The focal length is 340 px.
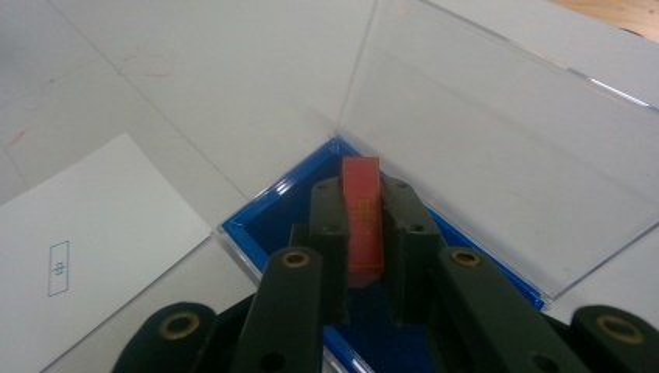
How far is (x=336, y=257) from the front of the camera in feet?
0.257

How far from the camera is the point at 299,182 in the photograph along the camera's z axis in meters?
0.183

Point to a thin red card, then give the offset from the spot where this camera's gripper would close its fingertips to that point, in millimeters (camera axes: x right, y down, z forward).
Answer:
[362,216], offset (1, 0, -17)

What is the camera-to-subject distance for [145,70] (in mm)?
262

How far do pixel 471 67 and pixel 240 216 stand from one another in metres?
0.198

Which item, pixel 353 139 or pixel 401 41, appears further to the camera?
pixel 401 41

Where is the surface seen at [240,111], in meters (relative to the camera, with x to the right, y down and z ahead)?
(-0.061, -0.053, 0.236)

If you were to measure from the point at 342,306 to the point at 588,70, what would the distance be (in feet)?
0.893

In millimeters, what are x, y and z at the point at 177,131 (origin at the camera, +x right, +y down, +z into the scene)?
(-102, -38, 228)

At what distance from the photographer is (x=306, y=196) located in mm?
179

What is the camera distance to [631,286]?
163mm

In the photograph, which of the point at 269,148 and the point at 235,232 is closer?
the point at 235,232

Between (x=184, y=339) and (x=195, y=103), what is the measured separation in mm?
217

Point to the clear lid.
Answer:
(498, 140)

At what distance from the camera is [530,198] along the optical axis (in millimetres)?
190

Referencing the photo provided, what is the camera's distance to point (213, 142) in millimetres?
221

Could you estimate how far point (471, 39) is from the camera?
10.43 inches

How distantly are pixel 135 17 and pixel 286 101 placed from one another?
0.181m

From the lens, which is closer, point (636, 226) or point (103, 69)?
point (636, 226)
